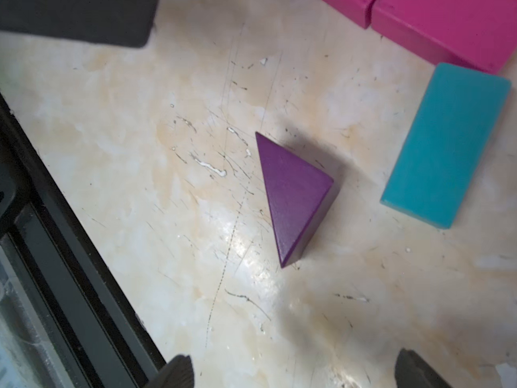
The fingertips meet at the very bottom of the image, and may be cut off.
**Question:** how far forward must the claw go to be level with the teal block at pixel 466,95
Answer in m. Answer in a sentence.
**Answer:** In the pointing direction, the distance still to close between the jaws and the teal block at pixel 466,95 is 0.059 m.

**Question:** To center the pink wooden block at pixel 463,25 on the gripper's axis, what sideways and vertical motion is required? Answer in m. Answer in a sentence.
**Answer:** To center the pink wooden block at pixel 463,25 on the tool axis, the gripper moves 0.071 m right and 0.104 m up.

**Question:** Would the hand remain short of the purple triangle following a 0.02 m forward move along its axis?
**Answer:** yes

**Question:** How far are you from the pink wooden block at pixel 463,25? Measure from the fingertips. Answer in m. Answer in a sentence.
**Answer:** The pink wooden block at pixel 463,25 sits 0.145 m from the gripper's fingertips.

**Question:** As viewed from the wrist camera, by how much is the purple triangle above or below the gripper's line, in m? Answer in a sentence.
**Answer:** Relative to where the jaws point in the wrist view, the purple triangle is 0.047 m up.

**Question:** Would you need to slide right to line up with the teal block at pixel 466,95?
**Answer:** yes

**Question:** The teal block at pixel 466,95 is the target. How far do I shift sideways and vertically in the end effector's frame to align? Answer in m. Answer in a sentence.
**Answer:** To line the gripper up with the teal block at pixel 466,95 in its own frame, it should move 0.071 m right and 0.079 m up.

